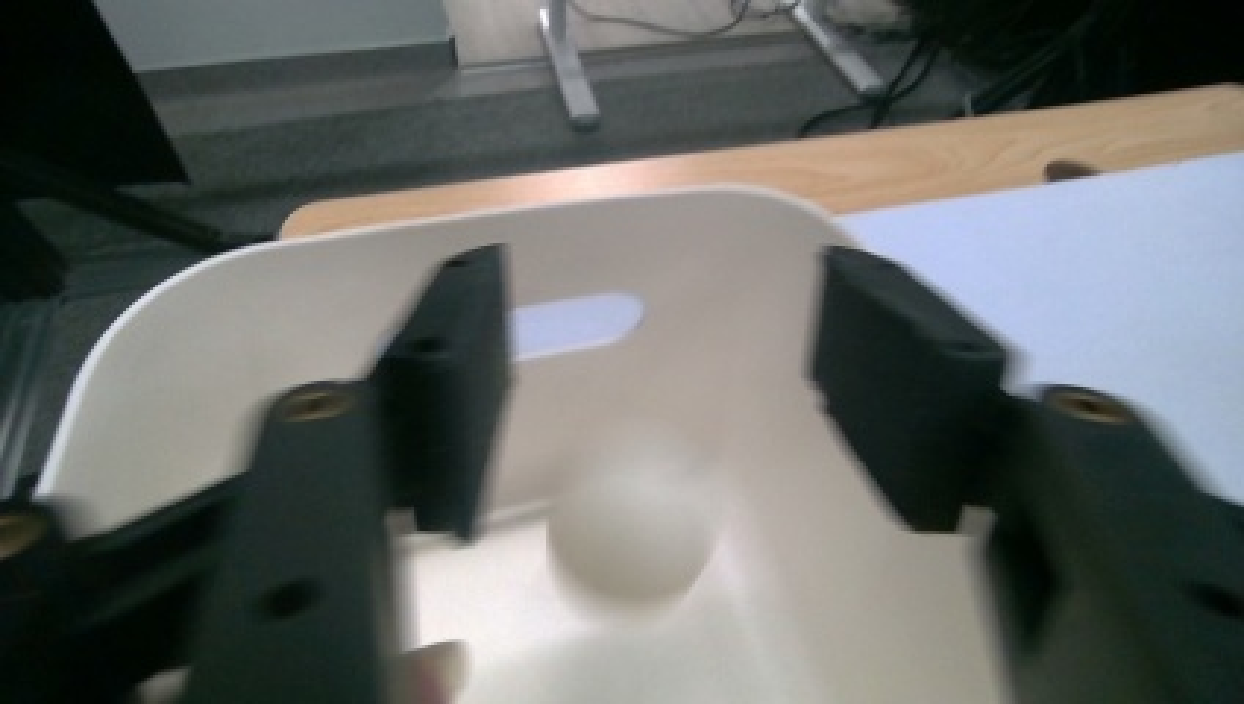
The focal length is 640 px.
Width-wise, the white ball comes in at 2.7 inches.
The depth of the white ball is 10.0 inches.
